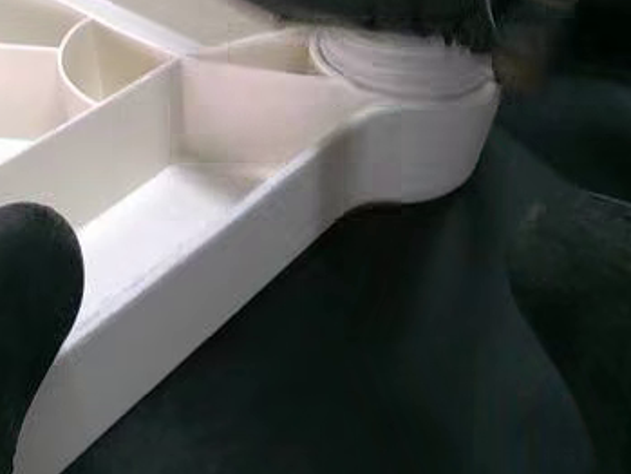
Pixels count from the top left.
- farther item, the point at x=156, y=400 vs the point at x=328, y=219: The point at x=328, y=219
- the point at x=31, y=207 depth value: 90 millimetres
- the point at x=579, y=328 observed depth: 85 millimetres
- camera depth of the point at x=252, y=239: 140 millimetres
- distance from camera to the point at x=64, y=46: 171 millimetres
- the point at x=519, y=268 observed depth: 97 millimetres
